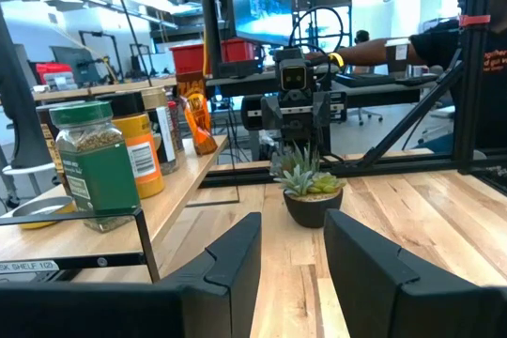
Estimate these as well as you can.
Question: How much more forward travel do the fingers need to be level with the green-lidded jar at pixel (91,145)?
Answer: 0.137 m

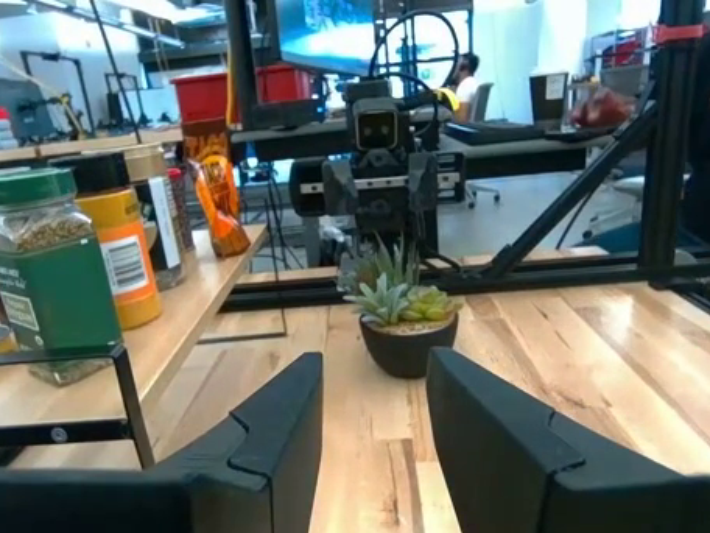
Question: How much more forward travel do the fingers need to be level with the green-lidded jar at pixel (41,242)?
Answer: 0.137 m

